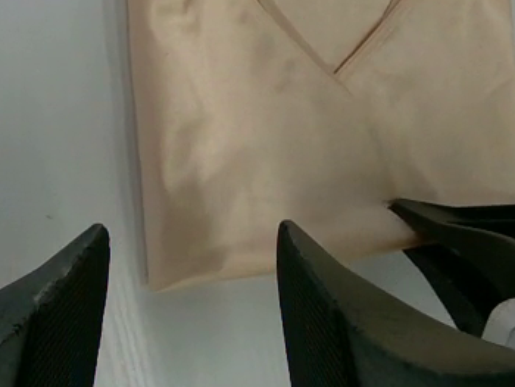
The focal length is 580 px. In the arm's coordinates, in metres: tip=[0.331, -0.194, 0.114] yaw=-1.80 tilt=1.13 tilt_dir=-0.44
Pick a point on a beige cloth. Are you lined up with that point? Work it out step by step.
Beige cloth: at (324, 50)
Going straight down, the gripper lands at: (92, 253)
Gap right in the picture ~ 0.120 m
Gap up in the picture ~ 0.107 m
Picture right, in the arm's axes = (cos(yaw), sin(yaw)) = (cos(-1.80), sin(-1.80)) = (-0.227, -0.974)
Picture up, in the arm's axes = (-sin(yaw), cos(yaw)) = (0.974, -0.227)
Move = gap right * picture right + gap up * picture up = 0.120 * (-0.227, -0.974) + 0.107 * (0.974, -0.227) = (0.077, -0.141) m
Goal = tip + move = (0.331, -0.194) + (0.077, -0.141) = (0.408, -0.335) m
Distance to move = sqrt(0.077**2 + (-0.141)**2) = 0.161 m
Lined up (within 0.02 m)? 0.161 >= 0.02, so no
